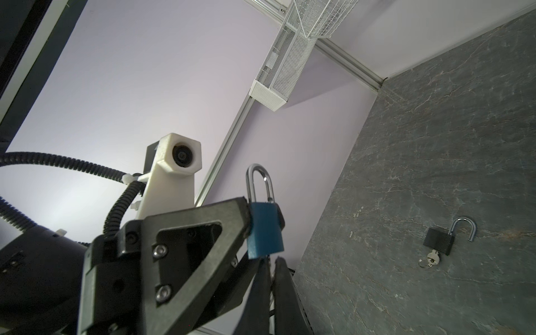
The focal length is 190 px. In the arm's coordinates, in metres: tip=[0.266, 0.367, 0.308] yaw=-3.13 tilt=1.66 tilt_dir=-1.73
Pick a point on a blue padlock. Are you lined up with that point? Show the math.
Blue padlock: at (265, 229)
Going straight down, the gripper lands at: (269, 268)
Error right in the image ≈ 0.014 m (measured in the arm's xy plane; from this camera angle, the point appears left of the landing spot)
Error up in the image ≈ 0.007 m
Image right, in the arm's axes = (cos(yaw), sin(yaw)) = (cos(-3.13), sin(-3.13)) = (-1.000, -0.012)
Image up, in the arm's axes = (-sin(yaw), cos(yaw)) = (0.012, -1.000)
Move = error right × image right + error up × image up = 0.014 × (-1.000, -0.012) + 0.007 × (0.012, -1.000) = (-0.014, -0.007) m
New position = tip + move = (0.266, 0.367) + (-0.014, -0.007) = (0.252, 0.360) m
Distance to move = √((-0.014)² + (-0.007)²) = 0.016 m
Lined up (within 0.02 m)? 0.016 < 0.02, so yes
